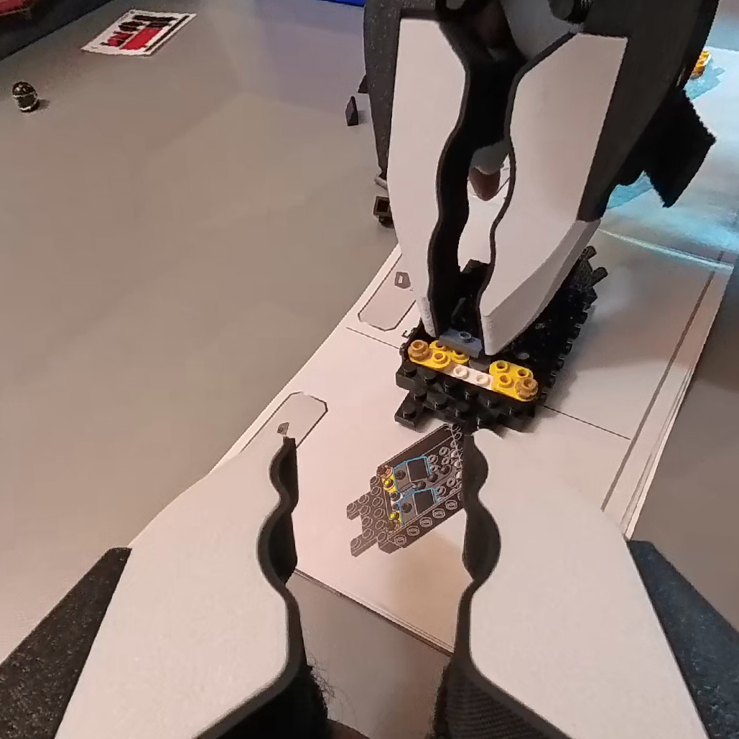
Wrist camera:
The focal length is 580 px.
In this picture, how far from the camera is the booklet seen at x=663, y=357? 0.214 m
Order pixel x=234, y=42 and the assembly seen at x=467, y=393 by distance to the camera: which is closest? the assembly seen at x=467, y=393
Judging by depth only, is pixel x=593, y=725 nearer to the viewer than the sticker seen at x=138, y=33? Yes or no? yes
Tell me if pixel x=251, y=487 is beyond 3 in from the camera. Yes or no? yes
